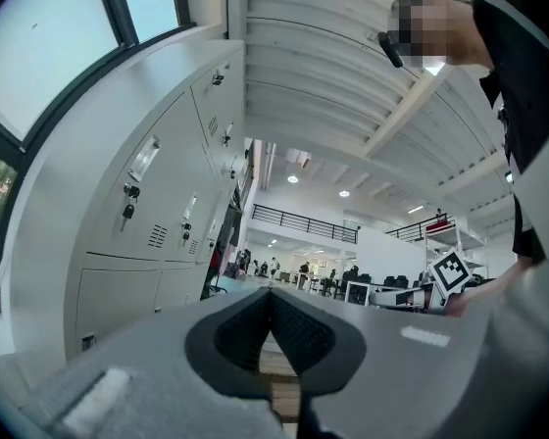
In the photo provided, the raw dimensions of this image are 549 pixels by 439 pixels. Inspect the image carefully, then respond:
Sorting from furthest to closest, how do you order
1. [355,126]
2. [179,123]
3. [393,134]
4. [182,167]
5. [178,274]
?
1. [355,126]
2. [393,134]
3. [178,274]
4. [182,167]
5. [179,123]

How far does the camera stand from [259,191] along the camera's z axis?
236.21 inches

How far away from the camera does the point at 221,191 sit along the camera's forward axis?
32.17 inches

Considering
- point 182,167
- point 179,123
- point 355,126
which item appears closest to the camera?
point 179,123

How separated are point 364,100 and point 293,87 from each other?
0.830 metres

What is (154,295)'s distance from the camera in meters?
0.360

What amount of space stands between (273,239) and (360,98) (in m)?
5.364

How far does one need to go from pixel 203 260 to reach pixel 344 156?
2.114m

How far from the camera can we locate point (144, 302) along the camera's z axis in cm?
30.9

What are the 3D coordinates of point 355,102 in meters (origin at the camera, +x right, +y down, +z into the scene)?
(0.959, -1.349, 1.330)

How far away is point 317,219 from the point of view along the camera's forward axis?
5.933m

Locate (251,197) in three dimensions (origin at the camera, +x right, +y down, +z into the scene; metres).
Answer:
(-0.929, -0.896, 5.888)

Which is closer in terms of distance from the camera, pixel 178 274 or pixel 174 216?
pixel 174 216

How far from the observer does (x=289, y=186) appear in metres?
6.111

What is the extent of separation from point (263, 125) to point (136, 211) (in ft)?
6.563

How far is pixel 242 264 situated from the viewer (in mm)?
6118

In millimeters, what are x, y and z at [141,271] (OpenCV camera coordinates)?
(-342, 140, 293)

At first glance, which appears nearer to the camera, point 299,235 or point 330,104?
point 330,104

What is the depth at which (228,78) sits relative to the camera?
1.420ft

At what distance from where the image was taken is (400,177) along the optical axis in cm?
195.4

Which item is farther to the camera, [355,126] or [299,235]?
[299,235]

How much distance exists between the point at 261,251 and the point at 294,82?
5438 millimetres

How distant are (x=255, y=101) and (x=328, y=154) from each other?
1239 millimetres
